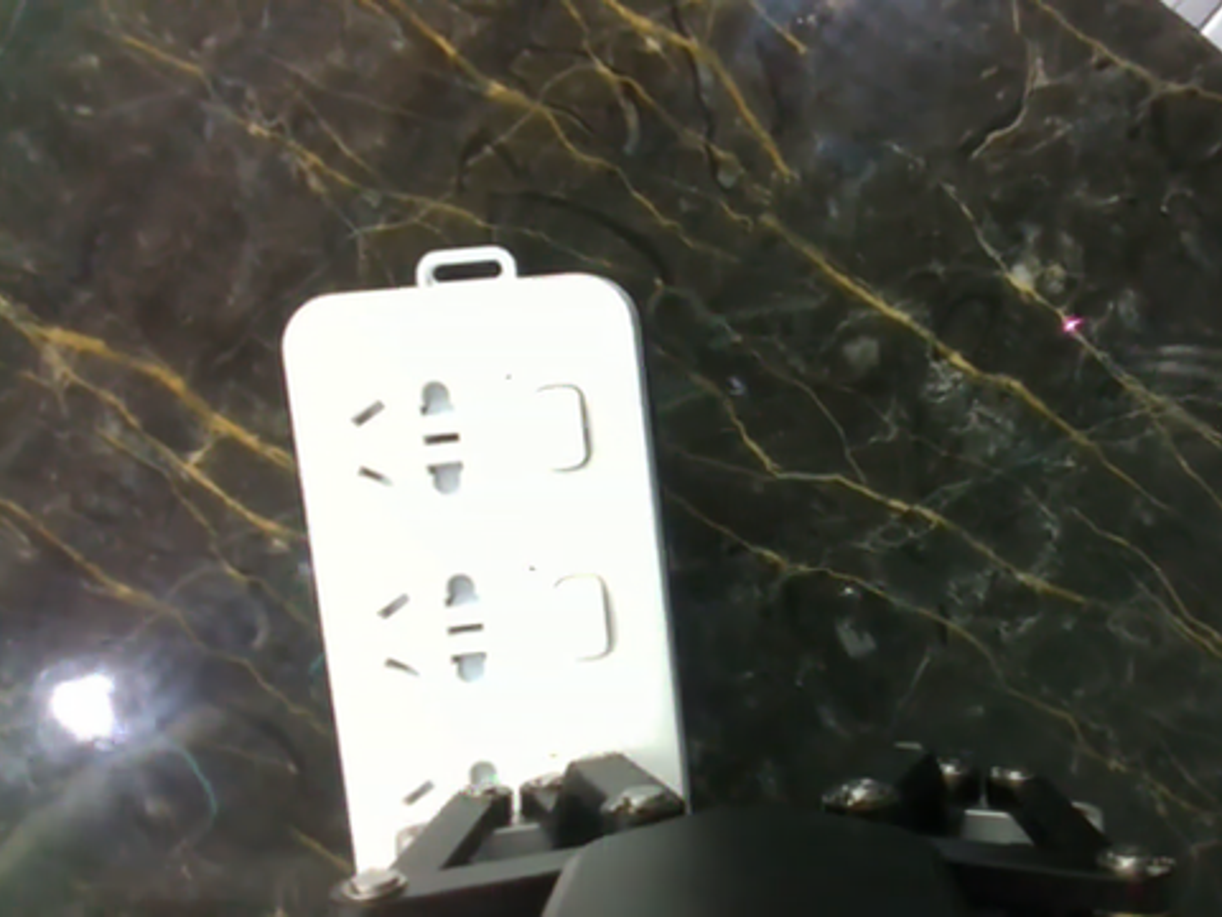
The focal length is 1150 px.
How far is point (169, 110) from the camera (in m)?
0.262
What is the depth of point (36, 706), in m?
0.273
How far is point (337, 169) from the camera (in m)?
0.266
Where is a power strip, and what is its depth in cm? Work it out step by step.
Location: (464, 380)
Edges: (313, 573), (656, 524)
Apparent size = sqrt((656 - 313)^2 + (573 - 524)^2) = 346 px
Actual size ≈ 7.3 cm
Distance = focal length * actual size / apparent size = 1150 * 7.3 / 346 = 24.3 cm
